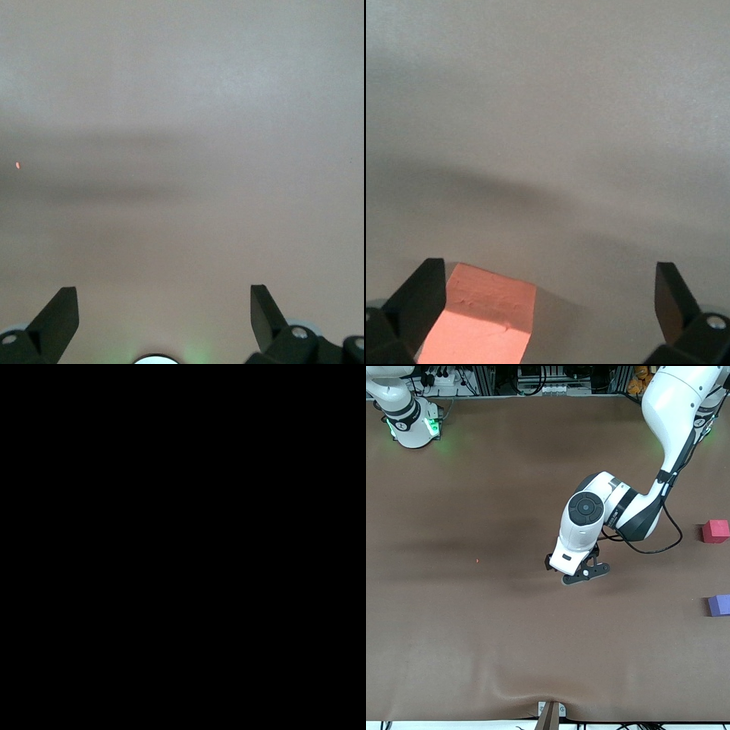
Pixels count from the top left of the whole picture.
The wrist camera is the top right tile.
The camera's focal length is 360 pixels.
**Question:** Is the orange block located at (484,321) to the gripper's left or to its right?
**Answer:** left

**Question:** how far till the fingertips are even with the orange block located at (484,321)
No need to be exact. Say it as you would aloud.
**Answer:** five centimetres

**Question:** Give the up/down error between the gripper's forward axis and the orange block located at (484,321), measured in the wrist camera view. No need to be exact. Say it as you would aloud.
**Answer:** down five centimetres

